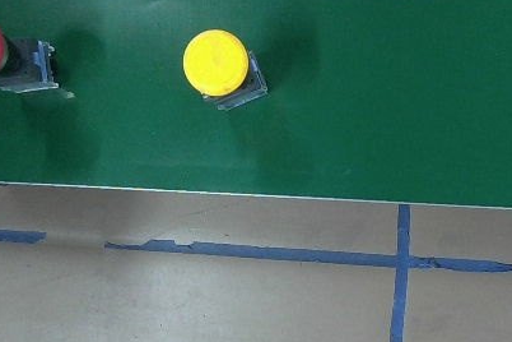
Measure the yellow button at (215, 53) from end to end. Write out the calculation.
Real size ≈ 4.0 cm
Opposite edges: (215, 29), (215, 96)
Apparent size = 96 - 29 = 67 px
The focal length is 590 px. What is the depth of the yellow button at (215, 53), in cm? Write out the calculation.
Depth = focal length × real size / apparent size = 590 × 4.0 / 67 = 35.2 cm
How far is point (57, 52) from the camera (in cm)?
42.3
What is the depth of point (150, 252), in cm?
49.2
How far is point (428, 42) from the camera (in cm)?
40.8
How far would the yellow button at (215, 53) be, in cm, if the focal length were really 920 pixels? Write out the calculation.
Depth = focal length × real size / apparent size = 920 × 4.0 / 67 = 54.9 cm
